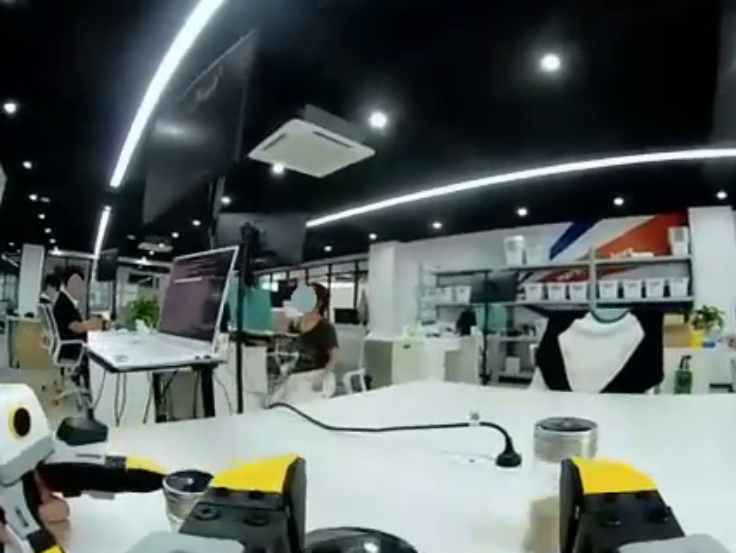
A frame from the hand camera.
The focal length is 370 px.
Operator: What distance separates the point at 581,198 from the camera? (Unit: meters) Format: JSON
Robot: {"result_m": 4.5}
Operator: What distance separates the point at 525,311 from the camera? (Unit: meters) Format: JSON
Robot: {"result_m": 4.8}
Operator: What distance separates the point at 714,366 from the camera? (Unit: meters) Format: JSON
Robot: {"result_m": 1.6}
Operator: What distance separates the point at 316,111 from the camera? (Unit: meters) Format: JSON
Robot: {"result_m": 2.9}
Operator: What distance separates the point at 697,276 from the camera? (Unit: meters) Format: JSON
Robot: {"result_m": 3.2}
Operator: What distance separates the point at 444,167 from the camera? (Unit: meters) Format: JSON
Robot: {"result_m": 4.2}
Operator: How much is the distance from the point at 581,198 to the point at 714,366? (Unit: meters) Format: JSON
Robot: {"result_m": 3.5}
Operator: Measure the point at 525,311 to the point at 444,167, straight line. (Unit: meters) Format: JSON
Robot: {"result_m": 2.3}
